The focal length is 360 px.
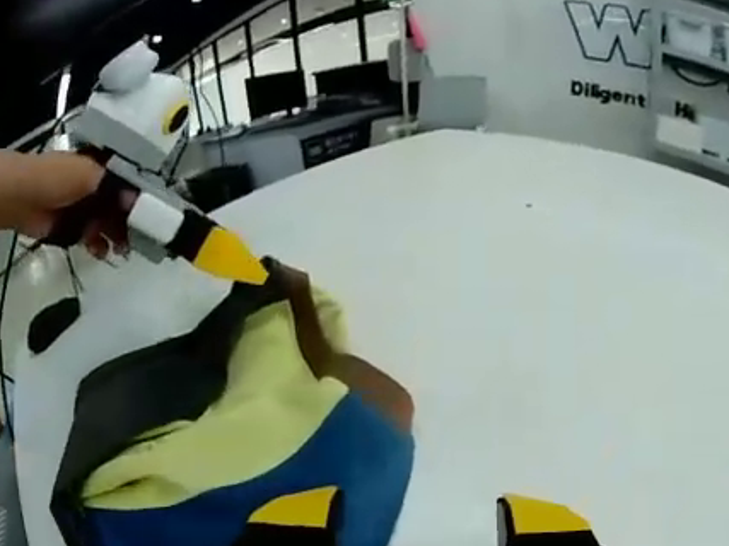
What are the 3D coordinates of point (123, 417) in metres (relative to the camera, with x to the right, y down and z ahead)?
(-0.126, 0.066, 0.143)

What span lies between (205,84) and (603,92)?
5.879 meters

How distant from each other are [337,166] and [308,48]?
13.157 feet

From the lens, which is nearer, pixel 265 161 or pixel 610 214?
pixel 610 214

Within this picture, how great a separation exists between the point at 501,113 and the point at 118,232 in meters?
2.584

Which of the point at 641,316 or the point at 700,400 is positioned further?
the point at 641,316

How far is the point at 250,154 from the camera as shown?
235.5cm

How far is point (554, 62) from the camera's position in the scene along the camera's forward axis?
1.923 meters

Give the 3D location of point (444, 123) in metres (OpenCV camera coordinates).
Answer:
(0.504, -1.020, 2.239)

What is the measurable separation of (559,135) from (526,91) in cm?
39.0

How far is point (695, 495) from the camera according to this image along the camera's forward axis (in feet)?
0.299

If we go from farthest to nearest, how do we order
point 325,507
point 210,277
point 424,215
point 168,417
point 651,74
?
point 651,74 > point 424,215 > point 210,277 > point 168,417 > point 325,507

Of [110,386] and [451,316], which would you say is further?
[451,316]

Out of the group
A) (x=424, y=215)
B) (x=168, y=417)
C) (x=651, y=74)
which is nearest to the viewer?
(x=168, y=417)

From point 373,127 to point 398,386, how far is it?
2.368 m

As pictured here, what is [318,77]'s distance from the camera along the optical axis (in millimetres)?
3568

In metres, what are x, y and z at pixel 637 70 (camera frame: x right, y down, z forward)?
(1.680, -1.441, 1.578)

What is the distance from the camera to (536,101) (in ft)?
6.970

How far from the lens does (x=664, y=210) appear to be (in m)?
0.390

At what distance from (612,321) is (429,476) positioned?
176mm

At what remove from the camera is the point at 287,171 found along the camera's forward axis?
7.246ft

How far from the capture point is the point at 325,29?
3492 mm

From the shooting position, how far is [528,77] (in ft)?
6.799
